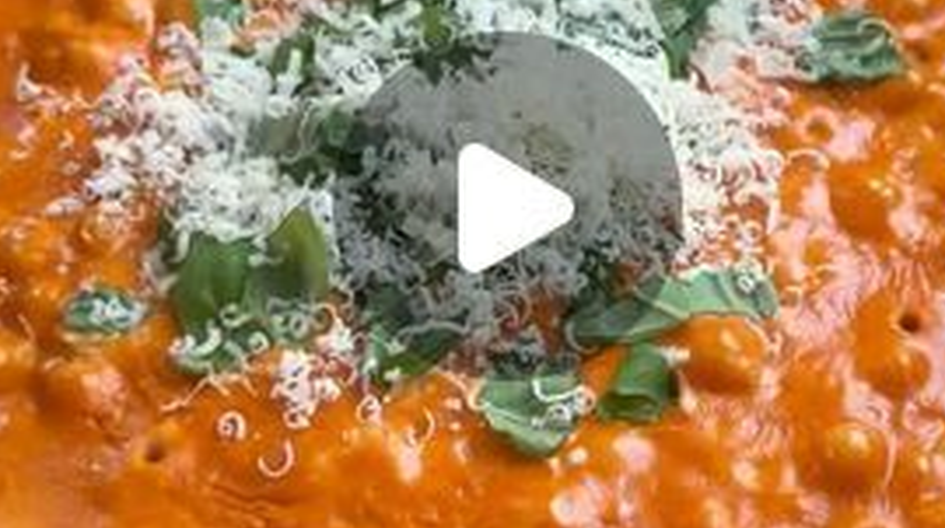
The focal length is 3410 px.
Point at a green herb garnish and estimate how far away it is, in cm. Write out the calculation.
Location: (670, 305)
Edges: (568, 330), (771, 284)
Size in the image = sqrt((771 - 568)^2 + (330 - 284)^2) = 208 px
Real size: about 4.5 cm
Distance = focal length * real size / size in the image = 3410 * 4.5 / 208 = 73.8 cm
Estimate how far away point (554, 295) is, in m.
0.738
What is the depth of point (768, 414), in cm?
73.0
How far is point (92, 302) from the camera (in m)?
0.752
